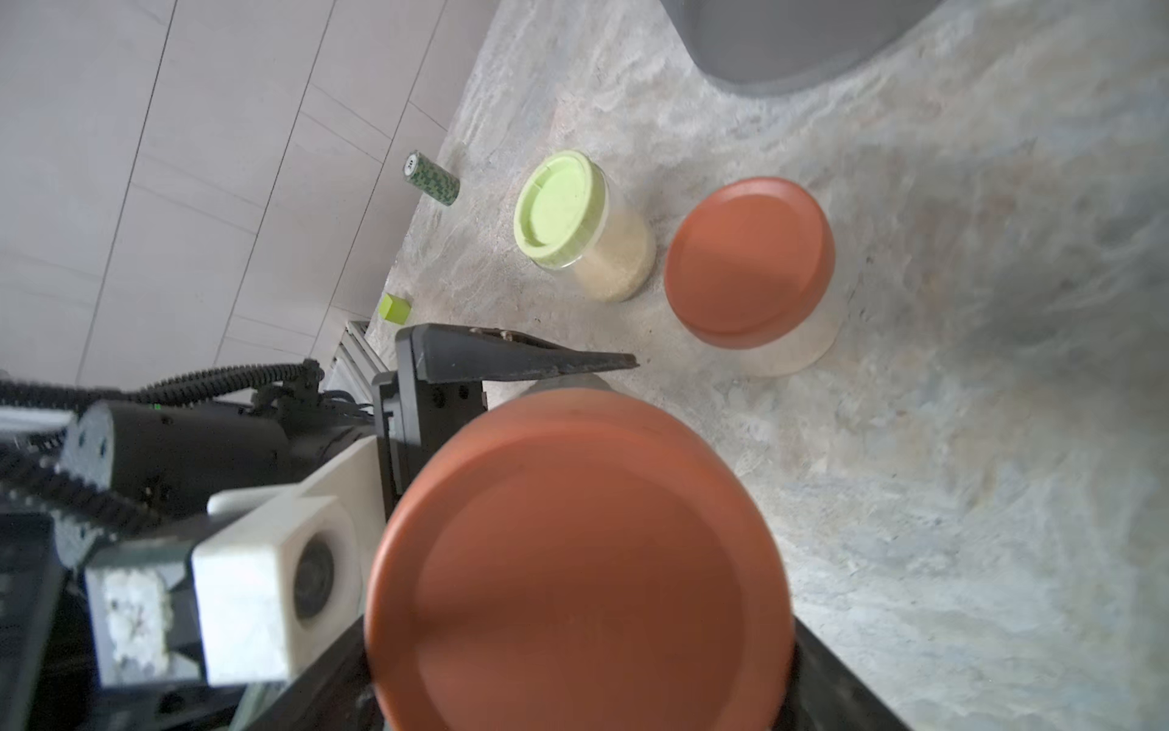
What depth direction, closer to the camera or farther from it, takes the green-lidded jar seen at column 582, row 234 to the rust-red lid seen at column 578, row 585?
closer
Is the width of the green-lidded jar larger than 20 cm? Return a boolean.
false
The rust-red lid seen at column 578, row 585 is the target. Which way does the smaller green cube seen at column 391, row 308 have to move in the image to reach it, right or left?
right
